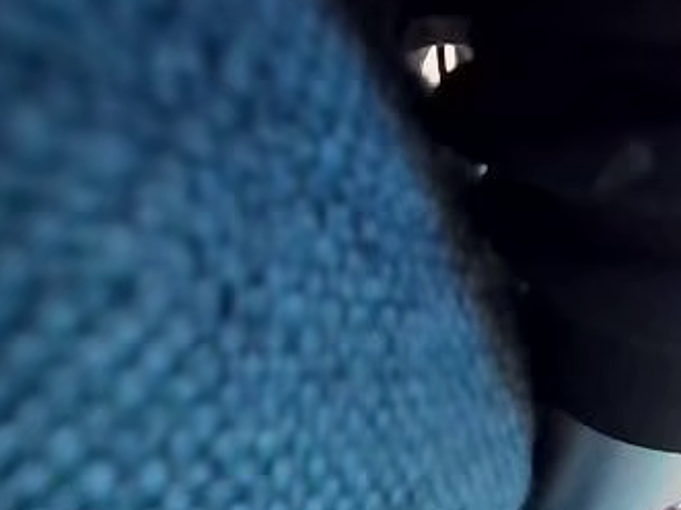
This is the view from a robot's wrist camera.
Along the viewing direction, how far away is the point at <657, 169>? 0.068 meters
The point at <385, 426> is how far from the camera? 0.074 meters
How far is it from the point at <31, 105> over to the point at <311, 445>? 0.040 meters
Less than 0.02 meters from the camera: is that where the point at <31, 105> is? No
Please report the distance between the lens and the point at <227, 508>. 0.059 meters
How far from the point at <595, 153> is the point at <385, 426>? 0.040 meters
The point at <595, 153> is how far from the camera? 0.071 meters
How far apart, point to point, are the point at <307, 70> and the point at <227, 508>? 0.042 meters
